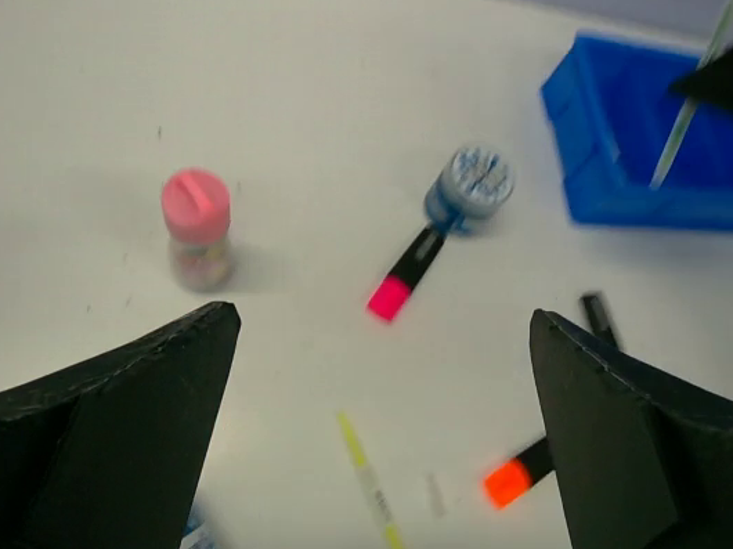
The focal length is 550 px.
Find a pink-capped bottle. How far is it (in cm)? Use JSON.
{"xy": [195, 194], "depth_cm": 33.9}
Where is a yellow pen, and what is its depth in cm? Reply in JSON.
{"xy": [376, 498], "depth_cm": 42.5}
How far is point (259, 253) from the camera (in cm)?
47.3
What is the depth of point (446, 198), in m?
0.492
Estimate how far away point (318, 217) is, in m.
0.504
